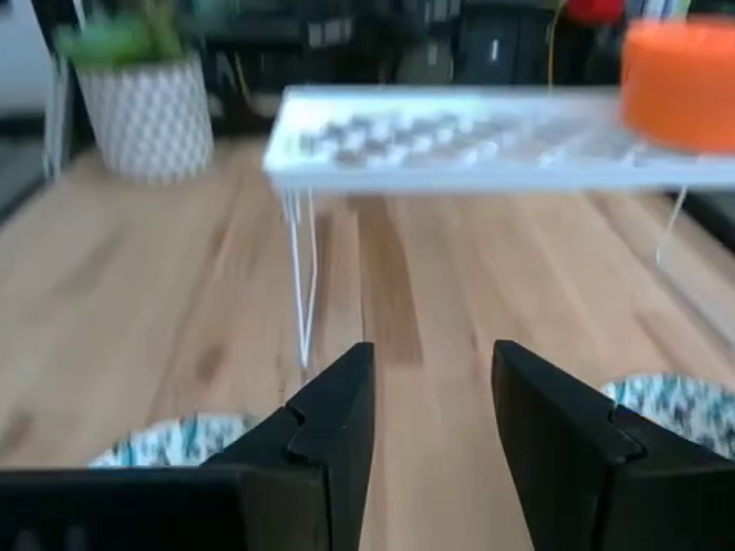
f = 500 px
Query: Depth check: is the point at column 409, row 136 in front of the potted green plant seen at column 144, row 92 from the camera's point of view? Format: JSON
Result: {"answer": true}
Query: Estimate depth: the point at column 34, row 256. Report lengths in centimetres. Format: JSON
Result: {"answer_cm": 47.4}
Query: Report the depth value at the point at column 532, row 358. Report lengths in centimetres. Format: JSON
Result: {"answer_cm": 9.2}
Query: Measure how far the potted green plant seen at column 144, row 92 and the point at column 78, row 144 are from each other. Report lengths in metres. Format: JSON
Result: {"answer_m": 0.201}
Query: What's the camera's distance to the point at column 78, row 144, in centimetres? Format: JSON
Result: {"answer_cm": 67.6}
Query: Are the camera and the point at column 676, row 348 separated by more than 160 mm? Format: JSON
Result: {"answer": true}
